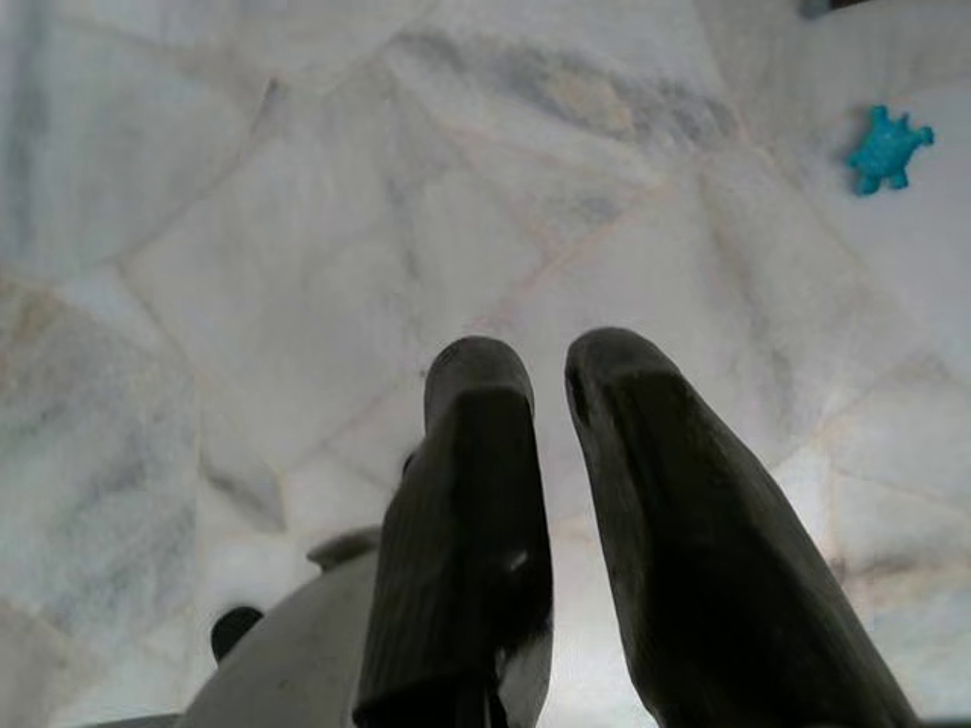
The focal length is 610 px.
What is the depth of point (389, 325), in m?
0.653
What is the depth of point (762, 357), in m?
0.632
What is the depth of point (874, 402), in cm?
62.4
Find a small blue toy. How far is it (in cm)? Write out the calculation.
Pixel: (883, 147)
Edge pixels: (869, 195), (907, 116)
Apparent size = sqrt((907 - 869)^2 + (195 - 116)^2) = 88 px
Physical size: about 8.8 cm
Depth = focal length * physical size / apparent size = 610 * 8.8 / 88 = 61.0 cm
